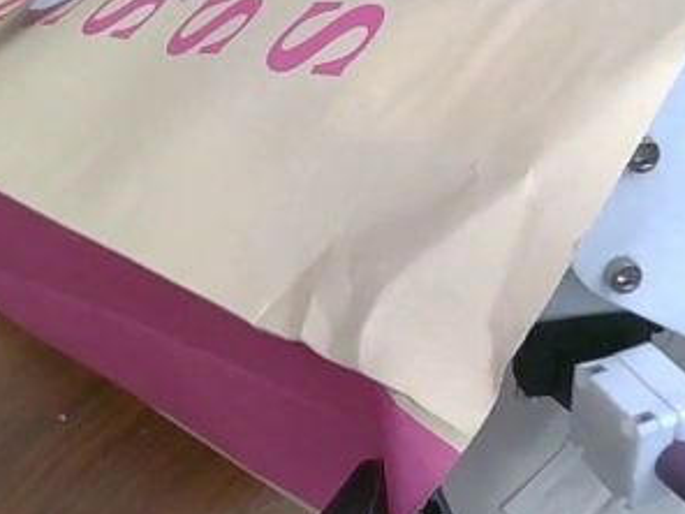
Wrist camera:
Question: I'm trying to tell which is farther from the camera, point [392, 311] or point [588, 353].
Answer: point [588, 353]

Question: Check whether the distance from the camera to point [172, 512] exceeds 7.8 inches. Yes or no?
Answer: yes

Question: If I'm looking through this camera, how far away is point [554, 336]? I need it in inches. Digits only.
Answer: 5.5

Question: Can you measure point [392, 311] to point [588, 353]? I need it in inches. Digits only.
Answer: 1.7

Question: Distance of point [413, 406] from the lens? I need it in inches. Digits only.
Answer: 4.3

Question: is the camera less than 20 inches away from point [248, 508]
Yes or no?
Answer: yes

